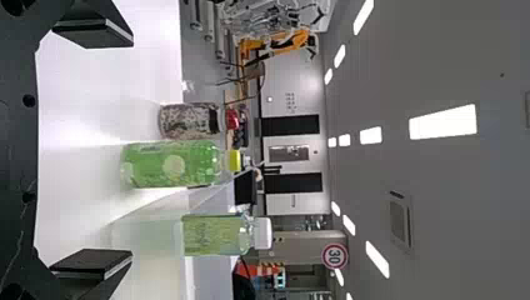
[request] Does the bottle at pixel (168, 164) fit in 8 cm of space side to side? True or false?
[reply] True
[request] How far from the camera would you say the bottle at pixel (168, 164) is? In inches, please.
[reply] 13.6 in
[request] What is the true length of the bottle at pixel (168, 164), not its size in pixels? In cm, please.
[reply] 15.3 cm
